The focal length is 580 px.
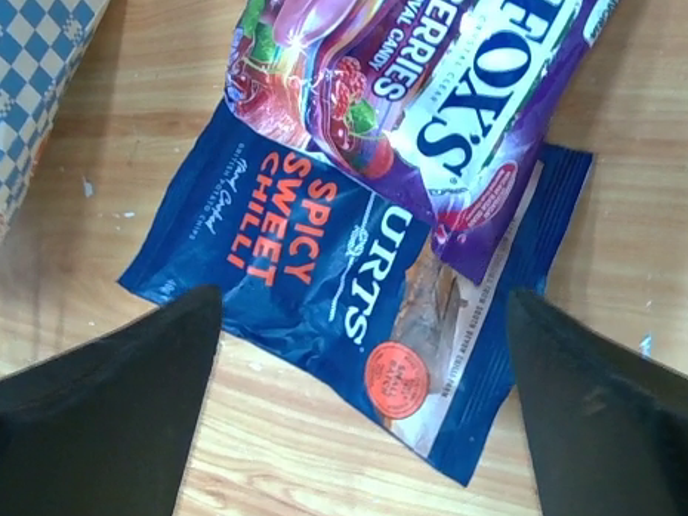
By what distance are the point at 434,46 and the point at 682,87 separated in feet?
0.306

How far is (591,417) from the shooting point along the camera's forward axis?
88mm

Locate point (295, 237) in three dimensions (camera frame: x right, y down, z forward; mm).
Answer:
(-21, -10, 261)

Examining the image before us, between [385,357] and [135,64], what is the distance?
23.6 centimetres

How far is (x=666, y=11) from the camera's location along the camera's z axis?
0.200 m

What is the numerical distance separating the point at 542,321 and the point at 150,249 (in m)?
0.228

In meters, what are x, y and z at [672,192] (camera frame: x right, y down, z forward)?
(0.123, -0.024, 0.205)

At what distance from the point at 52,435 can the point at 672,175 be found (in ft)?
0.691

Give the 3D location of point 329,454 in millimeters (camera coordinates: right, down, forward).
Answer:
(-7, 98, 294)

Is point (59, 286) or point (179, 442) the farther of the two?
point (59, 286)

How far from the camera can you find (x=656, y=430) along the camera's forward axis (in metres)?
0.066

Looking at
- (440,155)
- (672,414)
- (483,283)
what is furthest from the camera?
(483,283)

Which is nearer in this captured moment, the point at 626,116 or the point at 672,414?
the point at 672,414

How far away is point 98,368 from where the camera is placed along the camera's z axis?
3.72 inches

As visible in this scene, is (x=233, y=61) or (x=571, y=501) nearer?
(x=571, y=501)

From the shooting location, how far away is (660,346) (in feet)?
0.692

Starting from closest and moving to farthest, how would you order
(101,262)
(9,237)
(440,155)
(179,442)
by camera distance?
(179,442) < (440,155) < (101,262) < (9,237)

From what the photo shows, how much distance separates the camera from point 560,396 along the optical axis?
0.102 metres

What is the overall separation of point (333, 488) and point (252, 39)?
0.215 meters

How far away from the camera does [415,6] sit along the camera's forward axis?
0.676 ft

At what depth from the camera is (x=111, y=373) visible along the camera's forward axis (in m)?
0.094

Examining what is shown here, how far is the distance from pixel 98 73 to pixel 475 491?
322 millimetres

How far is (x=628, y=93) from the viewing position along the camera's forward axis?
21.0 cm
